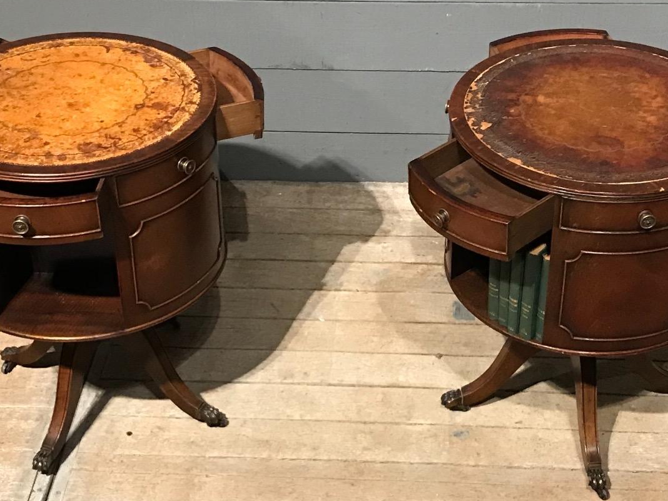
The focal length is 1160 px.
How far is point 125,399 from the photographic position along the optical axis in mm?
3145

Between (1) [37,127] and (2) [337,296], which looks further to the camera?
(2) [337,296]

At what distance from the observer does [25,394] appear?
3.17m

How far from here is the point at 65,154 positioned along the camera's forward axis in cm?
250

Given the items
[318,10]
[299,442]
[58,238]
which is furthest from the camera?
[318,10]

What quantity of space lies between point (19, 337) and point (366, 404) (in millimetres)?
931

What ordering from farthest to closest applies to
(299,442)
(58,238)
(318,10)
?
(318,10) > (299,442) > (58,238)

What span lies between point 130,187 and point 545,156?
897mm

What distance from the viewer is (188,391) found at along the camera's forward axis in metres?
3.07

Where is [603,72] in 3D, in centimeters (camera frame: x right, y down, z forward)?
(65, -43, 277)

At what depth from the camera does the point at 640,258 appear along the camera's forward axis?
247cm

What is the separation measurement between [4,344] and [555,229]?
5.56 feet

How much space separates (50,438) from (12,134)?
809 millimetres

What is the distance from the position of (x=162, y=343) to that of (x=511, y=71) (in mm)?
1181

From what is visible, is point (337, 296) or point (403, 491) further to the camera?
point (337, 296)

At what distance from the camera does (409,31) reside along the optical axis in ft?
11.8

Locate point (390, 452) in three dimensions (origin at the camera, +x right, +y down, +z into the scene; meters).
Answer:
(0.14, 0.51, 2.97)

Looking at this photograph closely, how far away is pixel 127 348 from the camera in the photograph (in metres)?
3.11

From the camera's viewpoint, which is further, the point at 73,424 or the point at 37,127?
the point at 73,424

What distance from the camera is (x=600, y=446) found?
2.96m

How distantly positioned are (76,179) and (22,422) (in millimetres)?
922

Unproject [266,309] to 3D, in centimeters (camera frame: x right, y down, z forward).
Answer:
(-20, 17, 343)

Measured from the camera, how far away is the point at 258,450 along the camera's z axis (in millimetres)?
2988
